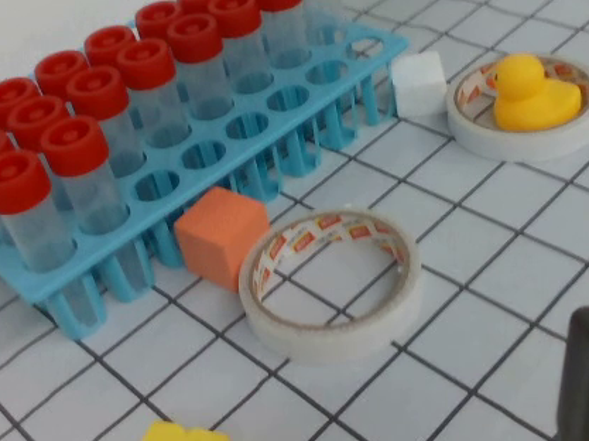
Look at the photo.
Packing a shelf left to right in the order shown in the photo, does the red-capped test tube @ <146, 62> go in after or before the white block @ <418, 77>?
before
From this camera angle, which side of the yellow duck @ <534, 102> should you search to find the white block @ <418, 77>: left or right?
left
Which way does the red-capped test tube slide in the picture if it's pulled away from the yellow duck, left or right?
left
